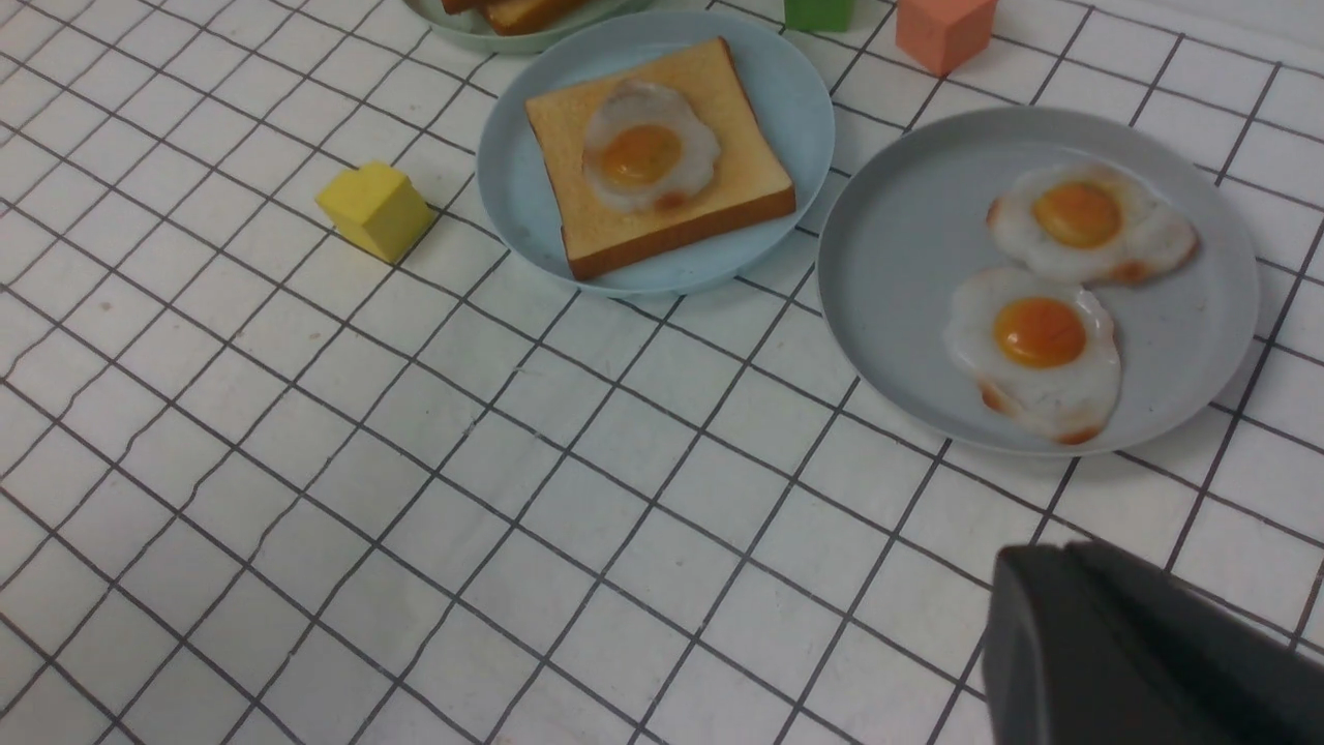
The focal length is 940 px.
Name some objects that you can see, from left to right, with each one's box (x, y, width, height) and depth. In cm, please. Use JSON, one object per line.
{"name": "yellow block", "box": [315, 161, 117, 103], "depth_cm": 47.3}
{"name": "light blue plate", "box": [477, 11, 358, 285], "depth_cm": 50.4}
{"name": "bread slice", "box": [525, 37, 271, 242], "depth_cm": 46.3}
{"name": "fried egg", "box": [583, 79, 137, 134], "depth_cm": 47.6}
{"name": "gray plate", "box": [818, 108, 441, 346], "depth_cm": 46.0}
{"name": "fried egg", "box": [943, 267, 178, 178], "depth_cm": 41.1}
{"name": "fried egg", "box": [987, 163, 212, 121], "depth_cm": 43.7}

